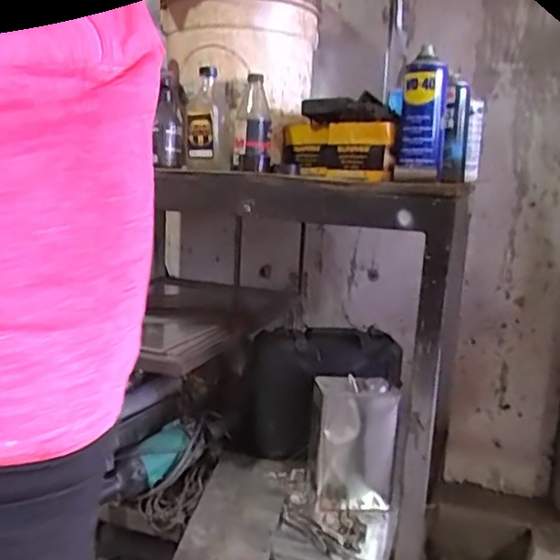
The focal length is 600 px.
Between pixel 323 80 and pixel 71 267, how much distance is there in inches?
51.41

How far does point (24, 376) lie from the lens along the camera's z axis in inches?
6.46

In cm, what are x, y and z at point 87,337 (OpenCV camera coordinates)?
(-5.7, 1.7, 17.8)

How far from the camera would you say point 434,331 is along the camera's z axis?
88.9 cm

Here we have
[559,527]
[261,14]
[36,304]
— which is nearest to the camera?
[36,304]

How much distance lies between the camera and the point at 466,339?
71.47 inches

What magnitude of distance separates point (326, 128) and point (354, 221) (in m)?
0.227

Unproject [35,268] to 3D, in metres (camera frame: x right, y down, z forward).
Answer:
(-0.066, -0.003, 0.162)

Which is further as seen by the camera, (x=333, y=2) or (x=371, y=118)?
(x=333, y=2)

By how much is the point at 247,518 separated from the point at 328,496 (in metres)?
0.191

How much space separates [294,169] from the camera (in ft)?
3.323

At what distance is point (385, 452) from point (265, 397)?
28.0cm

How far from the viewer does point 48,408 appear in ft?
0.559

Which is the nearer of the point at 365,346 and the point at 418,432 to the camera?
the point at 418,432

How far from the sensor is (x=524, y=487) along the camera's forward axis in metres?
1.760

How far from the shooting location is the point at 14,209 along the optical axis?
15.9cm

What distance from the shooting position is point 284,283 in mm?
1954

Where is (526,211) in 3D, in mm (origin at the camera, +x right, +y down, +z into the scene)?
(720, -199, 1741)

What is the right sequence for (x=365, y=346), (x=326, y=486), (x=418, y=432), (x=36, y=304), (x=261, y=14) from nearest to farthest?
(x=36, y=304) → (x=418, y=432) → (x=261, y=14) → (x=326, y=486) → (x=365, y=346)

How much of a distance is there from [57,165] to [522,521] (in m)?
1.827

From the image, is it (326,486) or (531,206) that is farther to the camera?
(531,206)

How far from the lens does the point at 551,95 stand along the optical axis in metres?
1.611

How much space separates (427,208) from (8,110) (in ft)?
2.474
